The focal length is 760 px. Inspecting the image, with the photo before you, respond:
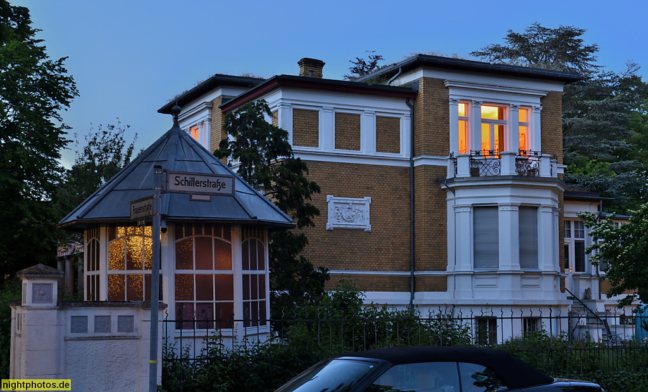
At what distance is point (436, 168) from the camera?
2692 cm

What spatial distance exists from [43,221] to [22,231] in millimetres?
932

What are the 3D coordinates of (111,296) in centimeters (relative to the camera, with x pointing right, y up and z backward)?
(-382, -179, -1370)

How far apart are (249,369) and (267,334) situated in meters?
3.04

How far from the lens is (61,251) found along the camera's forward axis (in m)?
32.8

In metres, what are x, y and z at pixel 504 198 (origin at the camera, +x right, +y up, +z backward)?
(6.04, -0.08, -25.59)

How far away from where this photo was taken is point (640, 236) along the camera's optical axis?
22.4m

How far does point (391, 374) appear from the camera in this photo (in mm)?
7238

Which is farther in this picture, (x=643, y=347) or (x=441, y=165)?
(x=441, y=165)

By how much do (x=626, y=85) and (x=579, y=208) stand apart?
2297 cm

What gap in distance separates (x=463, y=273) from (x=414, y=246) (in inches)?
80.8

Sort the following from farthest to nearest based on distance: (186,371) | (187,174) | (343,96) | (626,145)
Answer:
1. (626,145)
2. (343,96)
3. (186,371)
4. (187,174)

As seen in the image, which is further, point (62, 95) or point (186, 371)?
point (62, 95)

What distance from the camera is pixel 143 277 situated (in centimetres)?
1366

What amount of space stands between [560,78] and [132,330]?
22.2 meters

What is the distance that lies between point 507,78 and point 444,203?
16.8 feet

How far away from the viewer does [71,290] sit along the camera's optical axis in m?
27.4

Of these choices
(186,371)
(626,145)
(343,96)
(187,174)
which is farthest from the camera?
(626,145)

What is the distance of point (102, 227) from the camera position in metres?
13.8

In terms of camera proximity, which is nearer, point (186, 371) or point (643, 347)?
point (186, 371)

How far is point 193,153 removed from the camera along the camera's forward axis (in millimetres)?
14727

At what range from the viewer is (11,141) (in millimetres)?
26531

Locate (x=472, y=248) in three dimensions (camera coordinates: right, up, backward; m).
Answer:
(5.07, -1.79, -26.08)
